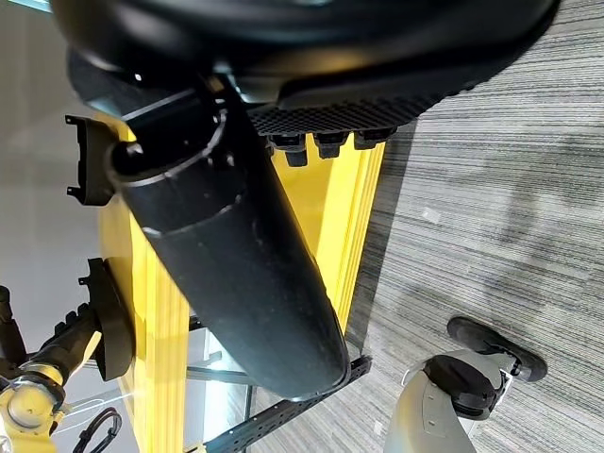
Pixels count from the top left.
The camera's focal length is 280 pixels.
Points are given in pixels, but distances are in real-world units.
The spot at (268, 412) and the spot at (514, 75) sit about 87.2 cm from each other.
From the viewpoint of this photo, the spot at (487, 30) is 4.6 cm away.
A string stretched from the spot at (234, 279) to the spot at (487, 30) would measure 7.4 cm.
The range from the camera to the spot at (573, 82) is 48.7 cm.
